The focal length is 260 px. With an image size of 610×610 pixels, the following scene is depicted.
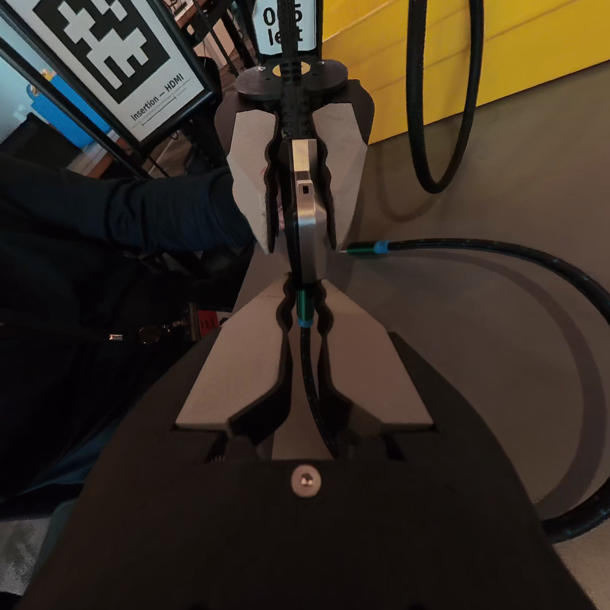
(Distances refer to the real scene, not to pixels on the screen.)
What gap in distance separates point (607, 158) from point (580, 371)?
147 mm

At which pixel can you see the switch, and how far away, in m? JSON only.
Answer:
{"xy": [307, 238], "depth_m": 0.107}

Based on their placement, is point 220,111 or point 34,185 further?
point 34,185

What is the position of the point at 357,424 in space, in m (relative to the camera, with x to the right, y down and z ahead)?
(0.014, 0.031, 0.067)

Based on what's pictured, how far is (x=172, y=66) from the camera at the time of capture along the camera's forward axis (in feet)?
1.693

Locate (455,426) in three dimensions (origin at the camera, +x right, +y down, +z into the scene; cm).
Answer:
(3.7, 3.0, 6.4)

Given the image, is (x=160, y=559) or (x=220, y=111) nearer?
(x=160, y=559)

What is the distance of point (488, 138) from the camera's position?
0.216 meters

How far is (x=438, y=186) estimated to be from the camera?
197 millimetres

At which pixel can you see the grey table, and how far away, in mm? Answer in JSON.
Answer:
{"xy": [462, 362], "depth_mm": 149}

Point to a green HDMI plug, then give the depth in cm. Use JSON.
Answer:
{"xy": [304, 307], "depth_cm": 13.4}

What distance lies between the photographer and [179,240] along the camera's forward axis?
15.77 inches

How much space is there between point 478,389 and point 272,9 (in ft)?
0.828

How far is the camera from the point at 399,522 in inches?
1.75

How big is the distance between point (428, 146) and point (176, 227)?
337 millimetres

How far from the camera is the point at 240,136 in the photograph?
0.466ft

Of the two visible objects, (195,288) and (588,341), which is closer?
(588,341)

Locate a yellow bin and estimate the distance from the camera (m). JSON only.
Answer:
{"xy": [528, 66], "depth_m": 0.204}

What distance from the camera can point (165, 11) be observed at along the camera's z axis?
46.1 cm

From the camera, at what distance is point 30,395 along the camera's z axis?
0.290m

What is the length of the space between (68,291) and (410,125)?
1.389 ft

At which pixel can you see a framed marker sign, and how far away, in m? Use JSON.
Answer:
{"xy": [108, 49], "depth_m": 0.484}
